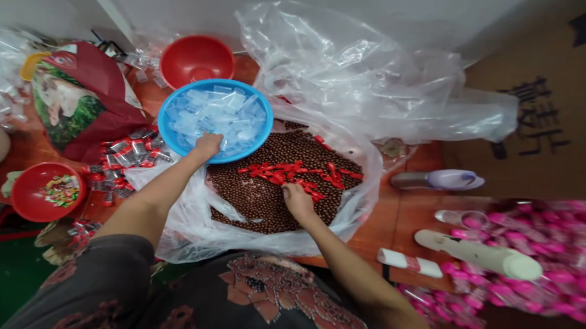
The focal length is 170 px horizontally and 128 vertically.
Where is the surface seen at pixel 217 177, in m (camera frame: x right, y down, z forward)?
(-0.241, 0.054, 0.527)

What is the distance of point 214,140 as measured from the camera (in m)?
0.427

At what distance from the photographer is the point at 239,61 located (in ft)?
2.095

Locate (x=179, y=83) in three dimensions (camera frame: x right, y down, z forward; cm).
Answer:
(-39.7, -39.5, 54.6)

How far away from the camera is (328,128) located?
2.024ft

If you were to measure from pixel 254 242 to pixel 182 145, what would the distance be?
1.403 ft

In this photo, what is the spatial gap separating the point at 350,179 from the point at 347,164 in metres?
0.066

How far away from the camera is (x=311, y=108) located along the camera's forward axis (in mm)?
502

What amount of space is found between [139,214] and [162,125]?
1.171 ft

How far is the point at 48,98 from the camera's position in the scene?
0.953ft

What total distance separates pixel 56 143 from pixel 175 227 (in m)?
0.508

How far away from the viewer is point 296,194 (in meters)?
0.482

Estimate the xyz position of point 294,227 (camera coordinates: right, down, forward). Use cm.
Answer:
(0.2, 24.9, 54.3)

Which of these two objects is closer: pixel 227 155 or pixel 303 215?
pixel 303 215

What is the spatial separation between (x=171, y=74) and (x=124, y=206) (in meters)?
0.622

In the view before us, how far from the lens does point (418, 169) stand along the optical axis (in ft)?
2.535

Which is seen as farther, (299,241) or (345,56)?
(299,241)

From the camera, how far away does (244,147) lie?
1.706 ft

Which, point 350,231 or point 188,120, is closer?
point 188,120

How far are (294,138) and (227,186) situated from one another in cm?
30.7

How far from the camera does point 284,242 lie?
48.8 cm
